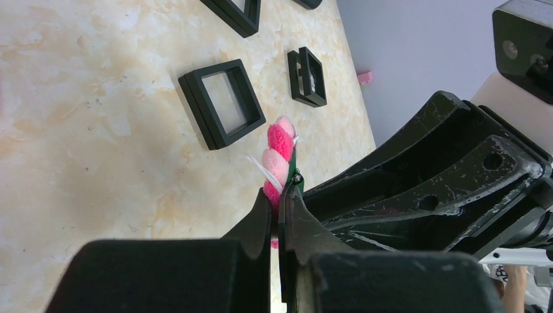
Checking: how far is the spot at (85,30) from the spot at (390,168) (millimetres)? 216 millimetres
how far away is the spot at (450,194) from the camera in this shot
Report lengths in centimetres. 13.1 centimetres
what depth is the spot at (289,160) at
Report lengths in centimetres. 13.9 centimetres
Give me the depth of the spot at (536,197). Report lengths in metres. 0.124 metres
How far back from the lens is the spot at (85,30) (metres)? 0.184 metres
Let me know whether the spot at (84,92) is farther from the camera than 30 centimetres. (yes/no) No
